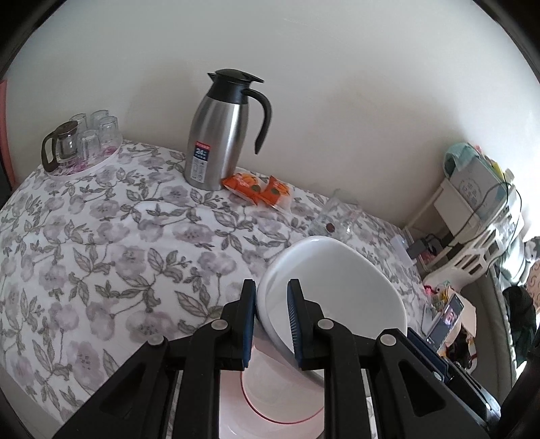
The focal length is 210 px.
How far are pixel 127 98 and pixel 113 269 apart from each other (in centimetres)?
50.5

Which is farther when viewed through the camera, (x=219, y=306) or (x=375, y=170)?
(x=375, y=170)

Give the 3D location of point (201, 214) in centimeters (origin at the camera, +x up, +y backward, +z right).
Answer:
(3.6, -40.3, -13.7)

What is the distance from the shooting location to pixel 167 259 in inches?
12.65

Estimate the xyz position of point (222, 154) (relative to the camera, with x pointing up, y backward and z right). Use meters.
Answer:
(0.164, -0.407, -0.097)

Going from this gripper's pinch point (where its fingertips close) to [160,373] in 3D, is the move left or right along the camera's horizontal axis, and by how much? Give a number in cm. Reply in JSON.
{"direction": "left", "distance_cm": 3.6}

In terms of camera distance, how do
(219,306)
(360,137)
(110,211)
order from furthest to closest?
(360,137) > (110,211) > (219,306)

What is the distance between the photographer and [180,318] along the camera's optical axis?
268mm

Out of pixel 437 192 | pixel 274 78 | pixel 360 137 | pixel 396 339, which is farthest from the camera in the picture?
pixel 437 192

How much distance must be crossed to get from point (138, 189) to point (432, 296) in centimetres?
90.0

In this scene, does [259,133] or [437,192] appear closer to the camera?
[259,133]

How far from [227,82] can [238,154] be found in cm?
17.2

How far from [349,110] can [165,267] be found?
56.8 cm

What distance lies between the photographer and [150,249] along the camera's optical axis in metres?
0.319

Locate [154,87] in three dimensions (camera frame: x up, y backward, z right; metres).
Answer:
(0.400, -0.405, -0.318)

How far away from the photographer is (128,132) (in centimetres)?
48.6

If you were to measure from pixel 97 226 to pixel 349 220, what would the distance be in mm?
514

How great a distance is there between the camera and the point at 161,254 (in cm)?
32.2

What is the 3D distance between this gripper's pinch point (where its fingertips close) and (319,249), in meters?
0.049

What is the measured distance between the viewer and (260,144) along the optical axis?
40.2cm

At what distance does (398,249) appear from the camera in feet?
1.889

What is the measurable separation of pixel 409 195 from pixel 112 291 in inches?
34.92

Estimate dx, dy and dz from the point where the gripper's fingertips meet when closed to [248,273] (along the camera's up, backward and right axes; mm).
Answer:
(-38, -233, -36)

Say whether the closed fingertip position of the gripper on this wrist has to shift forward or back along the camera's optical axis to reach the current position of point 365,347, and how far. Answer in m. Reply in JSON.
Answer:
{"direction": "back", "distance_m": 0.063}

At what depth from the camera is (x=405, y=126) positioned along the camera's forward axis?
465 mm

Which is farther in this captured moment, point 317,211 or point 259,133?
point 317,211

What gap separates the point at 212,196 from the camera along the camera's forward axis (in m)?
0.459
